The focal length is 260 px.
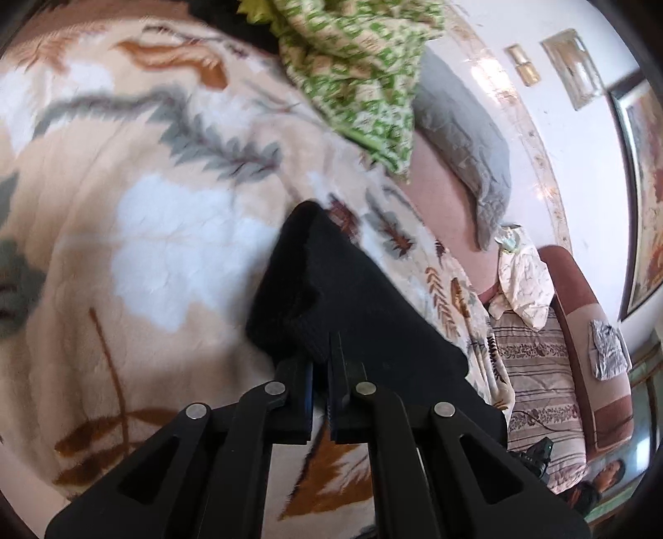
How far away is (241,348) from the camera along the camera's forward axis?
0.118 metres

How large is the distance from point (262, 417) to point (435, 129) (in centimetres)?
68.0

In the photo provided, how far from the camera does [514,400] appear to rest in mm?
438

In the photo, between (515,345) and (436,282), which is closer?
(436,282)

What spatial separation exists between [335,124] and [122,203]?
0.395 m

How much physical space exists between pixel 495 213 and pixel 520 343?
1.538 ft

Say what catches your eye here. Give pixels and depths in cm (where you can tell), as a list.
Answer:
- crumpled green patterned cloth (365,71): 36.5 cm
- fleece blanket (145,249): 10.1 cm
- black pants (356,307)
- grey quilted pillow (468,141): 50.3 cm

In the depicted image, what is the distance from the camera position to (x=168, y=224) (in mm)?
114

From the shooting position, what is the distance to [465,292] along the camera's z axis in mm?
634

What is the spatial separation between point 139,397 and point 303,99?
462 millimetres

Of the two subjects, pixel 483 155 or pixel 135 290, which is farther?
pixel 483 155

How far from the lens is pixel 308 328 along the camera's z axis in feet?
0.430

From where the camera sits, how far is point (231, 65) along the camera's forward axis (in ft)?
0.803

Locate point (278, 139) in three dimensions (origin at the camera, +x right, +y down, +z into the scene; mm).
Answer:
(-34, -110, 192)

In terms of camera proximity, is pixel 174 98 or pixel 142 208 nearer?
pixel 142 208

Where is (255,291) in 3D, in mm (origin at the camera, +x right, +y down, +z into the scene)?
(-35, 11, 137)

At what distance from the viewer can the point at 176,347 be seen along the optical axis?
0.313 feet

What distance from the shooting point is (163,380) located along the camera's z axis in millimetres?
85
